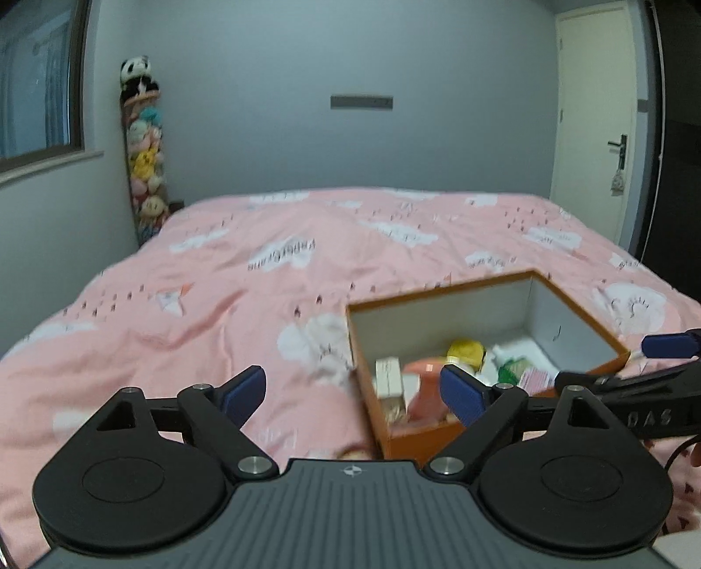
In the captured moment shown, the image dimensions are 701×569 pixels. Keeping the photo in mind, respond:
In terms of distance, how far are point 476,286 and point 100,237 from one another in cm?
196.8

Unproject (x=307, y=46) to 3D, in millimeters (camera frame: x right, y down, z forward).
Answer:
(-295, -1632, 1696)

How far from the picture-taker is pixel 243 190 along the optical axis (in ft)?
6.89

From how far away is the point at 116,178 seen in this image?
1.60 metres

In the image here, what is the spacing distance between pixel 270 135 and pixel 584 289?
2.03 m

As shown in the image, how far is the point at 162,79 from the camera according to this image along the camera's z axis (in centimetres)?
160.6

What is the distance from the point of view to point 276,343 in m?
0.44

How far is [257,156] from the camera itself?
2008mm

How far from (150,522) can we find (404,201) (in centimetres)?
129.1

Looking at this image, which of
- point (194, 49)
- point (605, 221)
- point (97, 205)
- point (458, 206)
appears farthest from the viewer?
point (605, 221)

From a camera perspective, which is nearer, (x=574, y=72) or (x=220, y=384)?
(x=220, y=384)

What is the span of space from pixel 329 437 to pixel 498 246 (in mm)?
764

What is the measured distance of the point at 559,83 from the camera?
1890 mm

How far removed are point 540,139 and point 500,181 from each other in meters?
0.54

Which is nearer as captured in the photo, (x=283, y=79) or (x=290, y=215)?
(x=290, y=215)

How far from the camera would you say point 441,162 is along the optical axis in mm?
2170

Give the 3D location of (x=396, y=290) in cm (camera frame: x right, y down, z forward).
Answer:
(8.1, -0.4, 59.8)

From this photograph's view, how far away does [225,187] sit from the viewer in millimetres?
2072

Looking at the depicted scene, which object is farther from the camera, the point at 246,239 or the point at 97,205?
the point at 97,205

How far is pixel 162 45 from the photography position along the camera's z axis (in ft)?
4.87

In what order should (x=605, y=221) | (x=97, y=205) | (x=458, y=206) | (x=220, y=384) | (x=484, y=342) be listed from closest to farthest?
(x=220, y=384) → (x=484, y=342) → (x=458, y=206) → (x=97, y=205) → (x=605, y=221)

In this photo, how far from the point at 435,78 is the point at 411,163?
0.67 m

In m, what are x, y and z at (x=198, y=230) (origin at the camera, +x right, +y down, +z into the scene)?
(-0.492, -0.200, 0.954)
